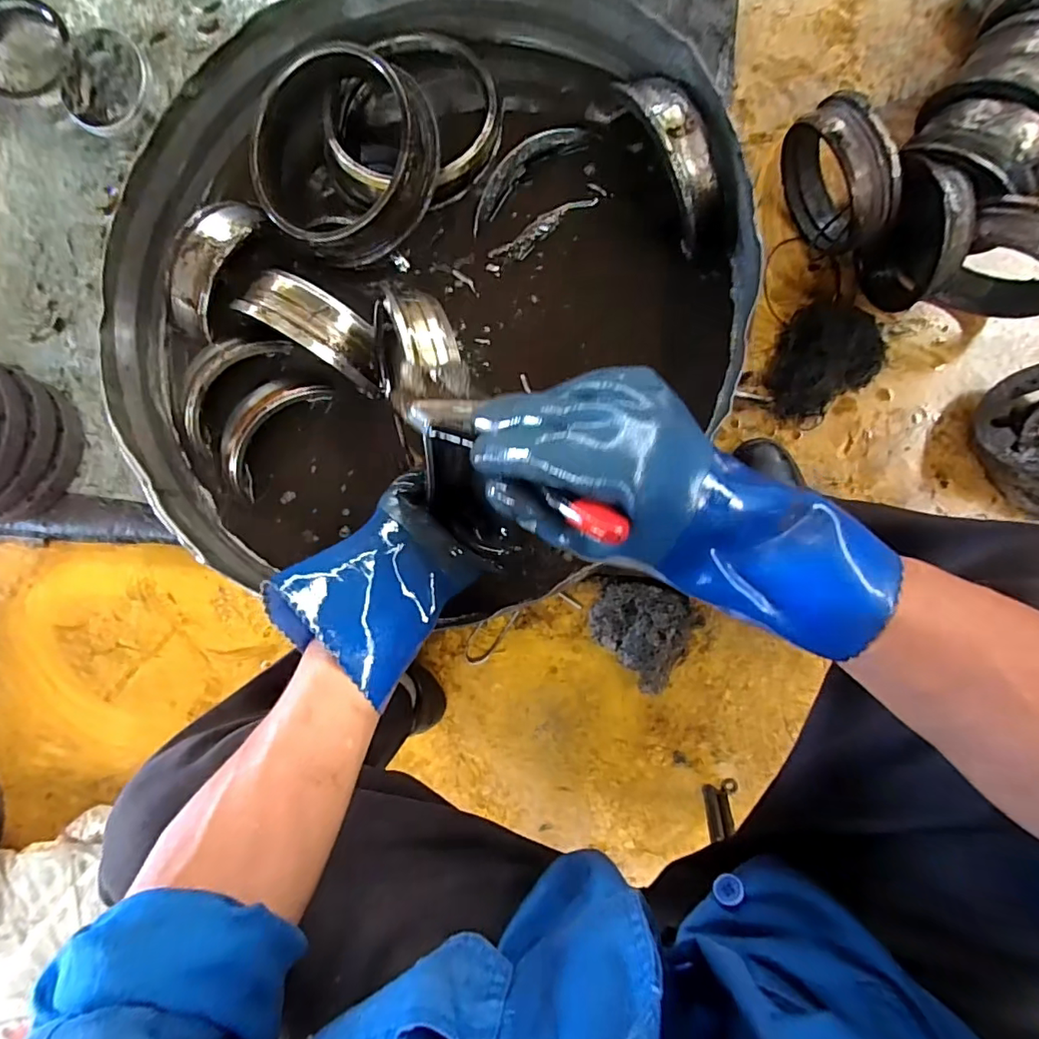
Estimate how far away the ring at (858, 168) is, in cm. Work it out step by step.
Edges: (840, 90), (840, 255)
Actual size ≈ 22.0 cm
Size in the image = 255 - 90 = 165 px
Focal length ≈ 530 px
Distance = focal length * actual size / size in the image = 530 * 22.0 / 165 = 70.7 cm
